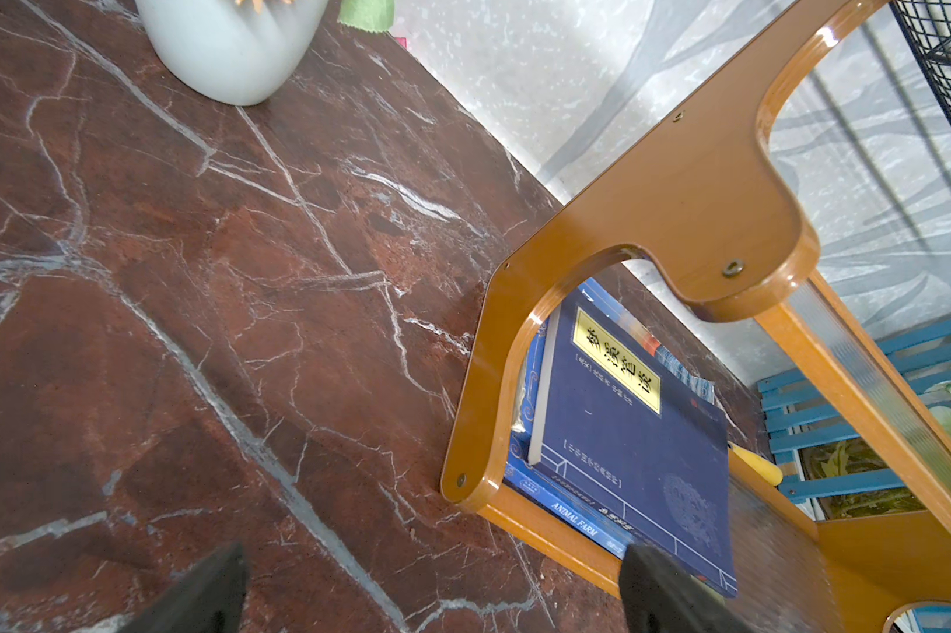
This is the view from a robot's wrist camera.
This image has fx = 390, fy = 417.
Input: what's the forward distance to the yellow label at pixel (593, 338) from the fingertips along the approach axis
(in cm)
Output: 18.0 cm
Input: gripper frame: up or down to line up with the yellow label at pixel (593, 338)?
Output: down
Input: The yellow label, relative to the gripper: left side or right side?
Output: right
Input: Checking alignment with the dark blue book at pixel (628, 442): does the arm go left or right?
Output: right
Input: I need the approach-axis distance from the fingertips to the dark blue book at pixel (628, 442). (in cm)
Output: 13.4 cm
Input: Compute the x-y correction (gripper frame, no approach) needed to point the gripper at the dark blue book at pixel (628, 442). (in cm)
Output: 12.4 cm right, then 7.7 cm down
